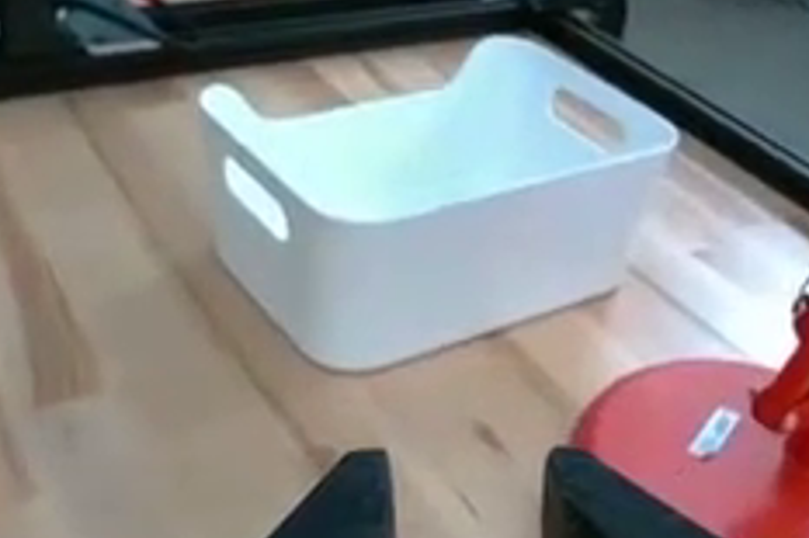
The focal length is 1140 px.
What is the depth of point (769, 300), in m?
0.566
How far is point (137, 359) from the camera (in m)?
0.486
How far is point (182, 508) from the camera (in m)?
0.417
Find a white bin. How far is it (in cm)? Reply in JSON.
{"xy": [425, 216], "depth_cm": 45.0}
